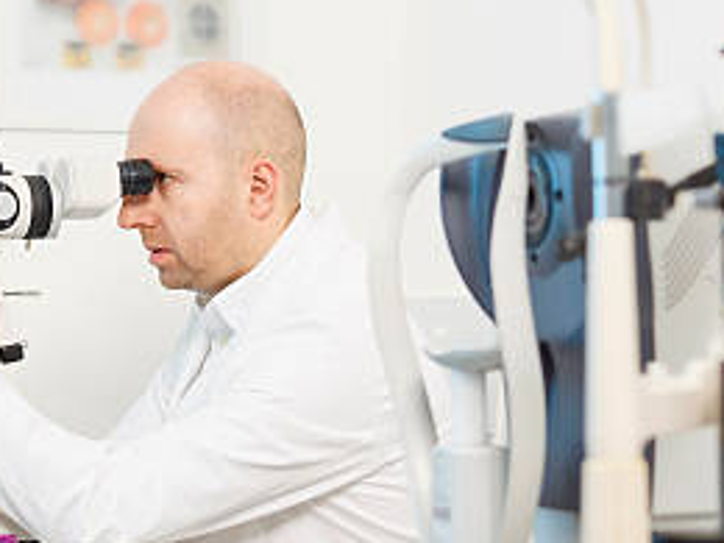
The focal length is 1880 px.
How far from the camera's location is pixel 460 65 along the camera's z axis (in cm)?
355

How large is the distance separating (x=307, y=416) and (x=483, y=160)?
863mm

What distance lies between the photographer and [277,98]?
244cm

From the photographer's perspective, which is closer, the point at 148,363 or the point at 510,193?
the point at 510,193

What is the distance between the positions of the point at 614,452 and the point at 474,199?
0.33 m

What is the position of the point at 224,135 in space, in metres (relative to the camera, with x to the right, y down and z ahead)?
(-0.18, -0.17, 2.40)

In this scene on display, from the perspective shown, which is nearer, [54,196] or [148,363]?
[54,196]

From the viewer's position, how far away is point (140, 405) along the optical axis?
261 centimetres

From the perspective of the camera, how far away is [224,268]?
2402 mm

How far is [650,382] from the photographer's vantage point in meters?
1.15

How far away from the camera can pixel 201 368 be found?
2.47 m

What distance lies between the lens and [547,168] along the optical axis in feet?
4.18

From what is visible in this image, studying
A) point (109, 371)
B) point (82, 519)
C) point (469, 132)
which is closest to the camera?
point (469, 132)

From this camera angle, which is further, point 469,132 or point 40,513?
point 40,513

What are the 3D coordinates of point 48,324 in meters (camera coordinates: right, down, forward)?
(-0.57, 0.10, 3.43)

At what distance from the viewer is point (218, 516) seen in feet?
7.13

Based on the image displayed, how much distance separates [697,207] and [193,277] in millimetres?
1239

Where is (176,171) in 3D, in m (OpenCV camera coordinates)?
(-0.24, -0.13, 2.40)

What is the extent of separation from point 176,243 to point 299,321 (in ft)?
0.80

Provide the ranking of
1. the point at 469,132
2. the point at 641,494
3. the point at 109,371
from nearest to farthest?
the point at 641,494, the point at 469,132, the point at 109,371

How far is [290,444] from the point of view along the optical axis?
2.17 metres

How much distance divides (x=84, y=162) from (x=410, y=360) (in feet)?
3.24

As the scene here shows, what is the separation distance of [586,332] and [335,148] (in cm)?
251
